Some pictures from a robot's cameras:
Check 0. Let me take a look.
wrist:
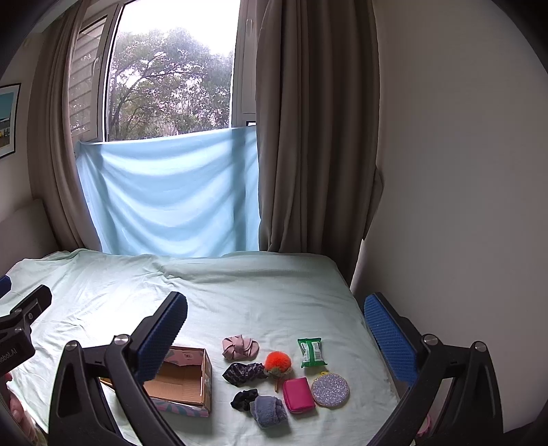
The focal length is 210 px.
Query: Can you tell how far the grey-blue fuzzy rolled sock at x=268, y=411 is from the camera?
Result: About 13.9in
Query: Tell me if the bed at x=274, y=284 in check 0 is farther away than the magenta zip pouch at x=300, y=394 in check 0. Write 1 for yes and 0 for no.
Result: 1
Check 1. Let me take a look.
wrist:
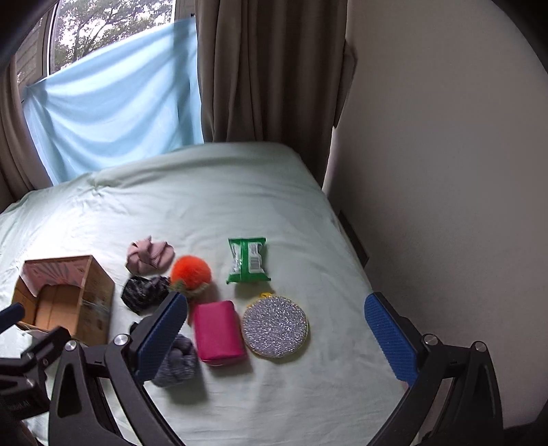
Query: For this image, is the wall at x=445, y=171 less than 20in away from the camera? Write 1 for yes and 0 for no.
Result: 1
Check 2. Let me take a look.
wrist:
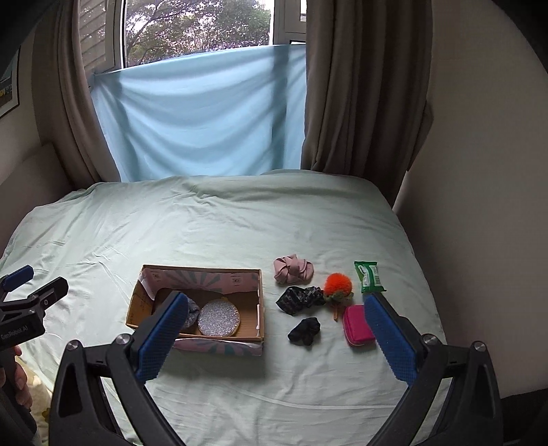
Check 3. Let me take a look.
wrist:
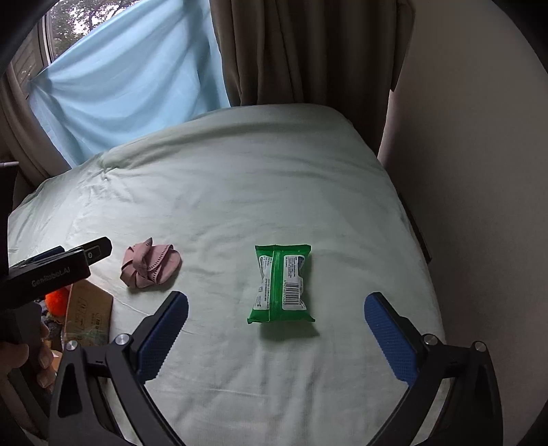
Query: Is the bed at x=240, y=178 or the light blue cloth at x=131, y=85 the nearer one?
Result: The bed
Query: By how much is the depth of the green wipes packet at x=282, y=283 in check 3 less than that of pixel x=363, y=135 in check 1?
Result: 13.4in
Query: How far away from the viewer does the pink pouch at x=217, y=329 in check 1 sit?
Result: About 10.8in
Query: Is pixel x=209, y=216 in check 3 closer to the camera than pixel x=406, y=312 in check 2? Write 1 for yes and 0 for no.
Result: 1
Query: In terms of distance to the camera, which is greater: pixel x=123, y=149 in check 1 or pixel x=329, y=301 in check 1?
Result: Pixel x=123, y=149 in check 1
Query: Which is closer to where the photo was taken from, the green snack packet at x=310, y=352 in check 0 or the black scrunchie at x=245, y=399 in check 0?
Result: The black scrunchie
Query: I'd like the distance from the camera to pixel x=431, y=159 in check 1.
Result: About 13.5in
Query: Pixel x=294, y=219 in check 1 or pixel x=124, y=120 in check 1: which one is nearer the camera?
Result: Pixel x=294, y=219 in check 1
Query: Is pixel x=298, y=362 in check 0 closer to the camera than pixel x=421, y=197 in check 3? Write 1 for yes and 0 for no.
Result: 0
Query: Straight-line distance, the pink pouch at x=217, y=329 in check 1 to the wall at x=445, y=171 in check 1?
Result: About 20.0in
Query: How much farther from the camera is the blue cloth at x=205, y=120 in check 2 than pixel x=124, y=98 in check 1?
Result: 11.0in
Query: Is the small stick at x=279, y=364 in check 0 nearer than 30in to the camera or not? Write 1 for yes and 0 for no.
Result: 1
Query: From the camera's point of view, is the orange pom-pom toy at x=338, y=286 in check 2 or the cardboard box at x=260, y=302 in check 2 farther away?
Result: The orange pom-pom toy
